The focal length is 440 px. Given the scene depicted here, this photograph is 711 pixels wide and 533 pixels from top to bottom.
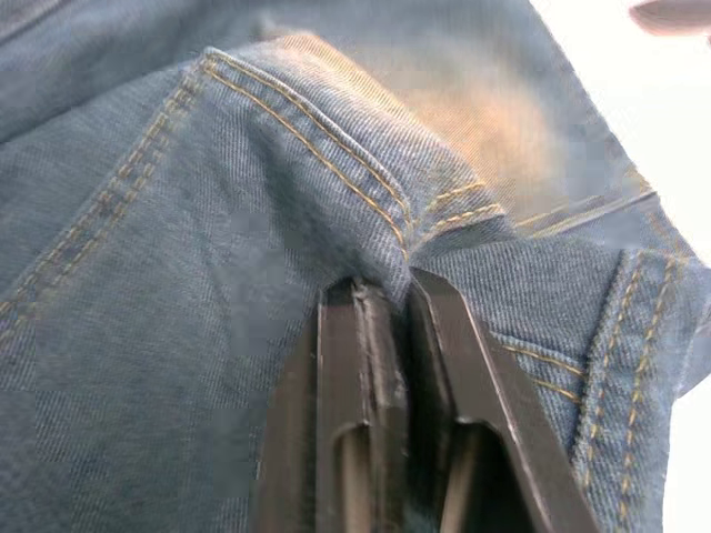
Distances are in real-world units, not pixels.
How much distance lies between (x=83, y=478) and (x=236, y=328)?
40mm

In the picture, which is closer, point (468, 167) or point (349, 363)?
point (349, 363)

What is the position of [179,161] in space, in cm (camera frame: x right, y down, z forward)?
(-4.5, -2.6, 11.2)

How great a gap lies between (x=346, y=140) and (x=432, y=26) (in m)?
0.083

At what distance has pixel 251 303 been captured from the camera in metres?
0.099

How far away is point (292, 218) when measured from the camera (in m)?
0.101

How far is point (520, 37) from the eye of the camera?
0.149 meters

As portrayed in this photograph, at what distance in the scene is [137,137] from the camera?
11.4 centimetres

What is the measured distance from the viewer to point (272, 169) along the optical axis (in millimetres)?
104

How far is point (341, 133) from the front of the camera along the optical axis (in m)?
0.098

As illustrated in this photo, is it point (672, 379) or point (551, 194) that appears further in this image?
point (551, 194)

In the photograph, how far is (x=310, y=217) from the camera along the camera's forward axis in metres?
0.098

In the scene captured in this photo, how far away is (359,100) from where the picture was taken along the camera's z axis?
0.348 ft

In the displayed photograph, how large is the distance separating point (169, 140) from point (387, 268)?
2.75 inches

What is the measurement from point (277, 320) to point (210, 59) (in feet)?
0.241

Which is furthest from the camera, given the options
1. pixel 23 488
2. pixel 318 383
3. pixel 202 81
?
pixel 202 81

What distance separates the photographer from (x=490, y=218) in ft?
0.340

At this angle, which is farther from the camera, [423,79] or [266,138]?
[423,79]

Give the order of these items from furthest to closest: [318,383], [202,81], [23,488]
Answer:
[202,81], [23,488], [318,383]

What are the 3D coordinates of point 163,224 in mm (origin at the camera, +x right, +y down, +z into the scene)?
(-47, -9, 107)

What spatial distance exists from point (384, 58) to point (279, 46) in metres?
0.041

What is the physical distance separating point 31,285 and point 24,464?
0.126ft

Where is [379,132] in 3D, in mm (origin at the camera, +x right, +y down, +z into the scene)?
(5, -30, 98)
